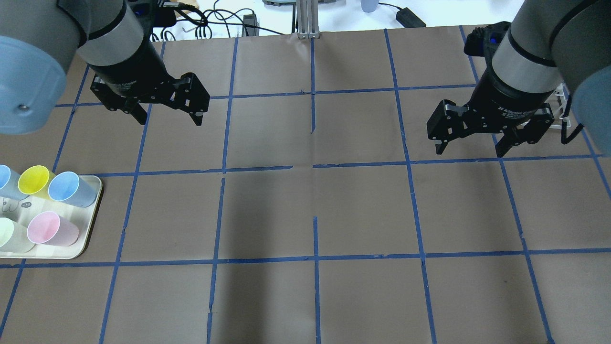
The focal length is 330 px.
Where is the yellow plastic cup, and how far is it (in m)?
(34, 179), 0.858 m
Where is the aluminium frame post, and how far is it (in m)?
(308, 10), 0.973 m
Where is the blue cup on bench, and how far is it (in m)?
(368, 6), 1.190 m
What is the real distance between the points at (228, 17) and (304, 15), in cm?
38.5
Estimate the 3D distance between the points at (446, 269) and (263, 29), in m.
0.974
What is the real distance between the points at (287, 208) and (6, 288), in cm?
69.6
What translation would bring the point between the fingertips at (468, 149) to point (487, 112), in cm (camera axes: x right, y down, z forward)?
-3.7, -3.7, -12.3
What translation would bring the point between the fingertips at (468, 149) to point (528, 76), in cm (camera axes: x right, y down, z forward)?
-2.9, -6.2, -18.7
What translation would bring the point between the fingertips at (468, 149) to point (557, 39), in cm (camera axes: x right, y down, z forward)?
-5.3, -7.1, -25.8
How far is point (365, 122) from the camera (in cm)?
93.2
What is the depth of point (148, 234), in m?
0.828
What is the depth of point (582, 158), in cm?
85.4
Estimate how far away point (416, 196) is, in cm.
83.3
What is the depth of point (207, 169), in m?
0.899
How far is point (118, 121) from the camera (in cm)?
98.4
